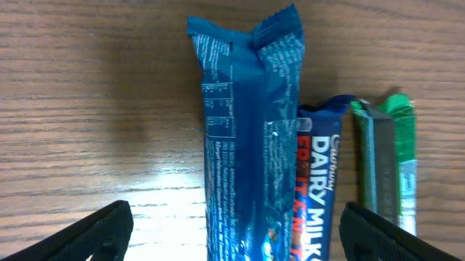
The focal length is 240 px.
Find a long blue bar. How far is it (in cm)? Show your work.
Location: (247, 145)
Edge pixels: (204, 140), (296, 132)
Apparent size = sqrt((296 - 204)**2 + (140 - 132)**2) = 92 px
True size ~ 4.1 cm
Distance = focal length * true size / apparent size = 240 * 4.1 / 92 = 10.7 cm
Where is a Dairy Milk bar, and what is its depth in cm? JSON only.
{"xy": [316, 196], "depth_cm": 13.1}
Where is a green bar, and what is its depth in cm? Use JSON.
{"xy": [389, 167], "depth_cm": 13.7}
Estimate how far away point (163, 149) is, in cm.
13.5
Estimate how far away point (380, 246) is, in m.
0.069
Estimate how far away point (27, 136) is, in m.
0.123
